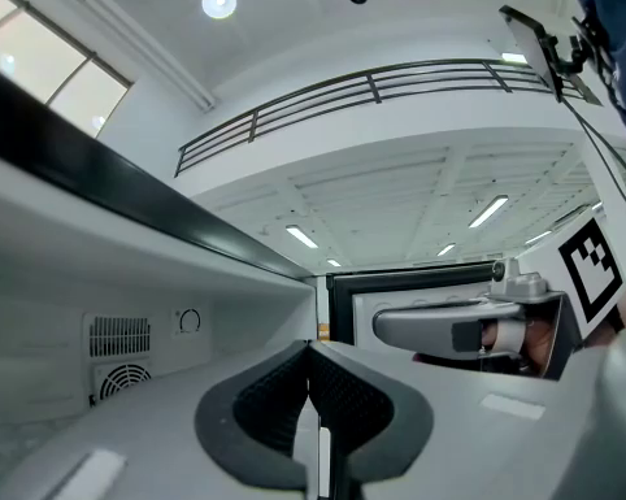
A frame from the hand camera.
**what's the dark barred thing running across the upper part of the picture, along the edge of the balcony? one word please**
railing

**Does point (386, 98) lie farther from the camera than point (412, 220)? Return a boolean.**
False

**What's the depth of point (348, 337) in this frame in feet? Roughly is fine.**
1 ft.

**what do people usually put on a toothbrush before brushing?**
toothpaste

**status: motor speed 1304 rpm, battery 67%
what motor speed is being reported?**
1304 rpm

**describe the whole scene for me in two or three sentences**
a dark two-fingered gripper sits at the bottom, near a white compartment with vents and a dial on its wall. on the right, someone's hand is on a grey device, next to a black and white square marker. above that there's a white room with ceiling lights and a railed upper level.

**Check which of point (400, 166) and the dial seen at (191, 321) is farther from the camera.**
Point (400, 166).

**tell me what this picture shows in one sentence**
a dark gripper is in front of a white, box-like interior with vents and a dial, inside a big white room with an upper level.

